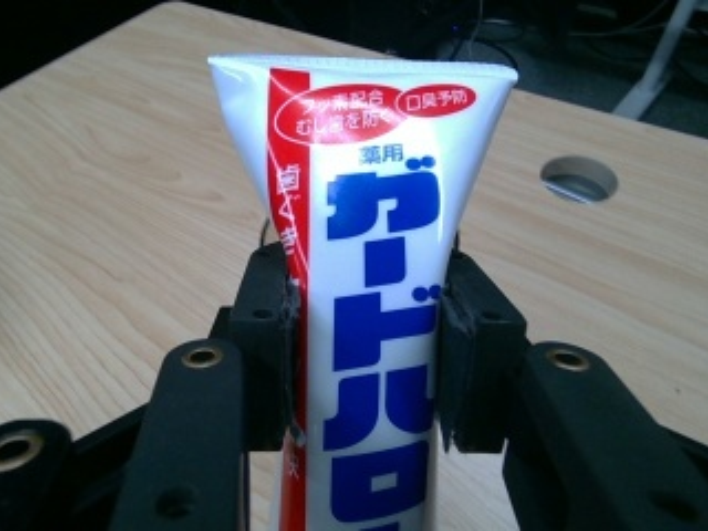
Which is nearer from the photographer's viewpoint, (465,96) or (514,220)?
(465,96)

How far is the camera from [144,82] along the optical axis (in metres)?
0.471

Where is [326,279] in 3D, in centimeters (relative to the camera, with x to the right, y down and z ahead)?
(-0.5, 0.3, 8.4)

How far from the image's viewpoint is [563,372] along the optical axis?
7.0 cm

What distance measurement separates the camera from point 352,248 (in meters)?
0.084

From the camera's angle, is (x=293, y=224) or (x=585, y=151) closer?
(x=293, y=224)

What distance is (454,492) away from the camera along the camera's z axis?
221 mm

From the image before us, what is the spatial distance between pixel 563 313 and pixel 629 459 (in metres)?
0.239

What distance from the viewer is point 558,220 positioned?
32.1 cm

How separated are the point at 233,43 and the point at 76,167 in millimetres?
224

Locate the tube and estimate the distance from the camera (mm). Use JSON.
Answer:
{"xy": [370, 299], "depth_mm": 86}

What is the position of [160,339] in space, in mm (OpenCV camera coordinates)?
(-116, 44, 280)

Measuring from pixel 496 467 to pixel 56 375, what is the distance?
0.247 metres

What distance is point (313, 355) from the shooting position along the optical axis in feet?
0.282

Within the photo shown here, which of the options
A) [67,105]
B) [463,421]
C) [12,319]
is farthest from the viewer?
[67,105]

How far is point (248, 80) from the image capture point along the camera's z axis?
0.266ft

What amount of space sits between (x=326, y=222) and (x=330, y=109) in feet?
0.062

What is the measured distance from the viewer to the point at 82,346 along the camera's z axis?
0.281 metres
